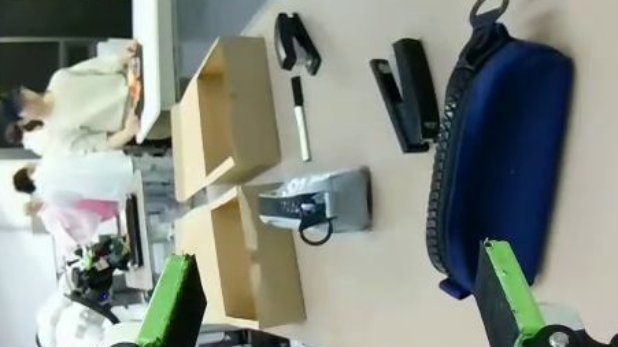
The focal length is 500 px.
Sliding a ruler held flat across the picture from its bottom edge upward, which of the grey pouch at column 318, row 205 or the black stapler at column 413, row 110 does the ruler reach first?
A) the grey pouch B) the black stapler
A) the grey pouch
Measured horizontally, which is nearer the right border of the photo: the grey pouch at column 318, row 205 or the black stapler at column 413, row 110?
A) the grey pouch B) the black stapler
B) the black stapler
Which side of the frame should the arm head for if it wants to touch the black stapler at column 413, row 110: left or right?
A) left B) right
B) right
